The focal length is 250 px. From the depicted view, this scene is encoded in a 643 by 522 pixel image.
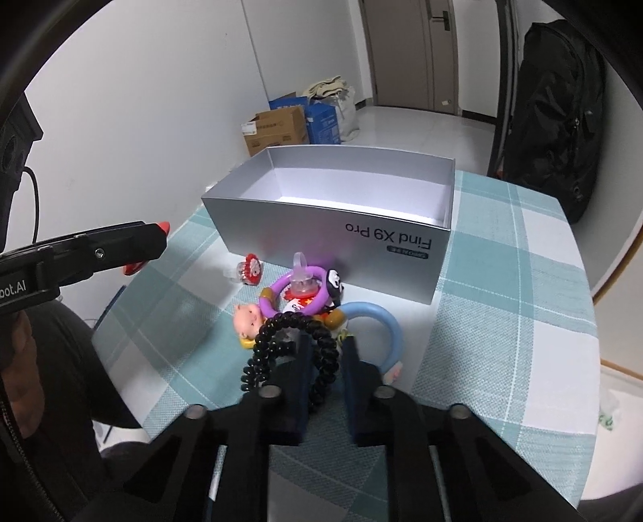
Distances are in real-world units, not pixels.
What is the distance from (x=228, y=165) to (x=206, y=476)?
121.9 cm

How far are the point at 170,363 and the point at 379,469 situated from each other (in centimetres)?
15.5

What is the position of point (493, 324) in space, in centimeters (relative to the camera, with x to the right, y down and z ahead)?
(10.7, 2.9, 13.3)

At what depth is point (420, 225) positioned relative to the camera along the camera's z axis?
11.1cm

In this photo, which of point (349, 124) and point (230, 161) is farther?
point (349, 124)

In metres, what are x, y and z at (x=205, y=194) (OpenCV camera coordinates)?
(-0.098, -0.068, 0.175)

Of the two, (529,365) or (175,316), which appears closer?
(529,365)

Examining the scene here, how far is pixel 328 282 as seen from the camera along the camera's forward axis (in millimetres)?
147

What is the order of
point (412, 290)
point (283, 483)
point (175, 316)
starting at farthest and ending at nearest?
point (175, 316)
point (412, 290)
point (283, 483)

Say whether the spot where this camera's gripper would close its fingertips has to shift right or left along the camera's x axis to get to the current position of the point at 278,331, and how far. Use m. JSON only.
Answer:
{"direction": "left", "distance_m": 0.029}

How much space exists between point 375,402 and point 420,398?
0.195 ft

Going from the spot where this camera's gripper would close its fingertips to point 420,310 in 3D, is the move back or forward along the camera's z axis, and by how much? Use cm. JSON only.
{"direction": "forward", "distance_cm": 2.1}

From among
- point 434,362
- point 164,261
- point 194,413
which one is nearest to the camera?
point 194,413

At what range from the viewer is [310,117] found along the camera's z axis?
3.411ft

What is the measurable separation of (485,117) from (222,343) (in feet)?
8.176

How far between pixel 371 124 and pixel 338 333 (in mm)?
1900

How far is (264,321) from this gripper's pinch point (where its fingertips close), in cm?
4.4

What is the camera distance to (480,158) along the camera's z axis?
110.9 centimetres

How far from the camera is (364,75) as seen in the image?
175.4 centimetres

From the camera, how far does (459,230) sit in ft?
0.629

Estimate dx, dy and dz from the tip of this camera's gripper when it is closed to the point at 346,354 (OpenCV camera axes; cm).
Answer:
(0.7, -0.4, -2.6)

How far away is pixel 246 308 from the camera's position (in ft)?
0.481

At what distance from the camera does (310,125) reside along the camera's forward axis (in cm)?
106.2

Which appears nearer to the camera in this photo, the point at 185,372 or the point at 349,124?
the point at 185,372

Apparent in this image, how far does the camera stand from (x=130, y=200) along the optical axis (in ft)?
2.196

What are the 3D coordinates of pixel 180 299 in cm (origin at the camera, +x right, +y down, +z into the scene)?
(-12.9, 1.8, 18.9)

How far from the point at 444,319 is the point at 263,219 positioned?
0.441 ft
